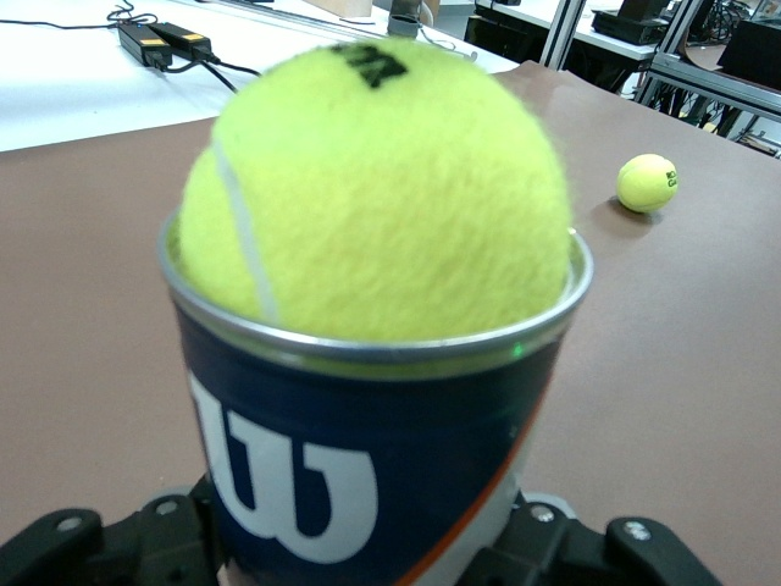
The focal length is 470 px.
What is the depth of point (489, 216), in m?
0.07
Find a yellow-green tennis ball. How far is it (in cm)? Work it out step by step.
Pixel: (647, 183)
Endpoints: (647, 154), (647, 211)
Apparent size = 211 - 154 = 57 px
True size: about 6.8 cm
Distance = focal length * true size / apparent size = 470 * 6.8 / 57 = 56.1 cm
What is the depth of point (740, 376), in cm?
38.0
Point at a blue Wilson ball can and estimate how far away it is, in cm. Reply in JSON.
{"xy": [364, 460], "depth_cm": 7.2}
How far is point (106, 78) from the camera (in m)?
0.66
